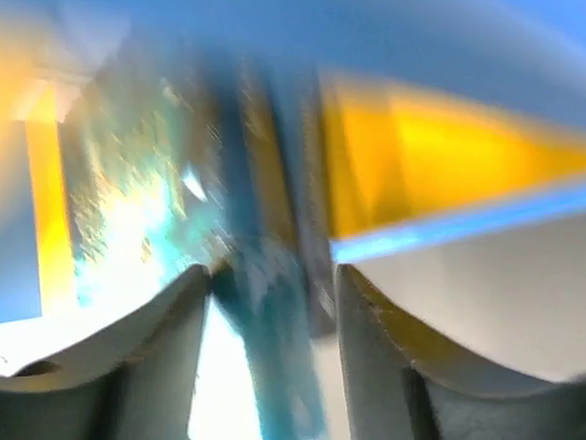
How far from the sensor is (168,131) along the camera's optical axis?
0.544 feet

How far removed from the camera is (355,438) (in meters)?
0.116

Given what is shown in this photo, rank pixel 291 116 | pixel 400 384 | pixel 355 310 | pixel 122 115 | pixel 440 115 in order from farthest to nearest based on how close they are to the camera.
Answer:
pixel 122 115 > pixel 291 116 > pixel 440 115 > pixel 355 310 > pixel 400 384

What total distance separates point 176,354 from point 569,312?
0.222 metres

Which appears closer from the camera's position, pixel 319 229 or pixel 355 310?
pixel 355 310

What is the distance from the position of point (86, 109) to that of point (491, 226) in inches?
8.71

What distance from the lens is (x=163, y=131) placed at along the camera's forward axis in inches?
6.65

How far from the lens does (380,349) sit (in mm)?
89

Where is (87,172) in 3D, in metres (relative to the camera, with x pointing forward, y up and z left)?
(0.221, 0.022, 0.094)

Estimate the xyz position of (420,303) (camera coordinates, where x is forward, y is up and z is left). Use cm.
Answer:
(31.5, -5.3, -8.2)

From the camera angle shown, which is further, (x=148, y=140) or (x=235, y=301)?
(x=148, y=140)

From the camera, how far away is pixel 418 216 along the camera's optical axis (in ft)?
0.488

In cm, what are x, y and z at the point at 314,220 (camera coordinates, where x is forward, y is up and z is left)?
(16.3, 0.0, -0.7)

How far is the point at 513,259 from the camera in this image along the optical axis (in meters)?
0.270

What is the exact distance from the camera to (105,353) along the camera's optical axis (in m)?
0.082

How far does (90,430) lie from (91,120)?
0.185m

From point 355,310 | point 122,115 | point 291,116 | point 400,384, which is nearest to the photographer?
point 400,384

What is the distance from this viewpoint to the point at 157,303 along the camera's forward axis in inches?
4.29

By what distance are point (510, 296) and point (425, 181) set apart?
15.9cm

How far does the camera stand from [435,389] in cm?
6.2

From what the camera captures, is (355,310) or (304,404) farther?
(304,404)

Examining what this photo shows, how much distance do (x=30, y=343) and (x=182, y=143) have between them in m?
0.725

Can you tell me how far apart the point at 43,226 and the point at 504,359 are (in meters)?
0.399
